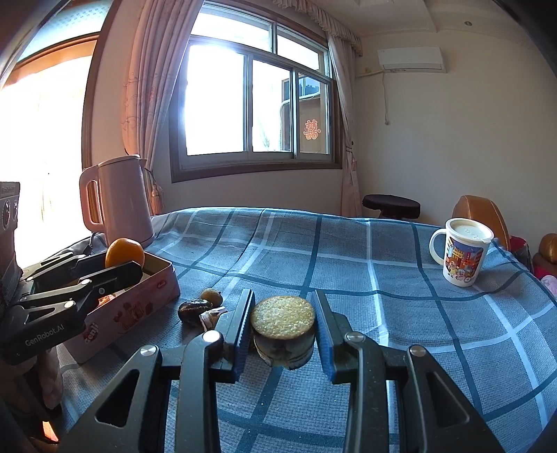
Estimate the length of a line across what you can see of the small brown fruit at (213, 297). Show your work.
Real size ≈ 2.9 cm
Edge pixels: (203, 290), (222, 304)
Apparent size = √((222 - 203)² + (304 - 290)²) = 24 px
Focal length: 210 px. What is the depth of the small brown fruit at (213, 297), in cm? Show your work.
Distance = focal length · real size / apparent size = 210 · 2.9 / 24 = 25.4 cm
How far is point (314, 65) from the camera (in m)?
1.81
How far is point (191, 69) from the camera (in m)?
0.99
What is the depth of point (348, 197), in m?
2.31
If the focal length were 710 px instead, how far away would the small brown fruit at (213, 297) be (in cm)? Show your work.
Distance = focal length · real size / apparent size = 710 · 2.9 / 24 = 85.8 cm
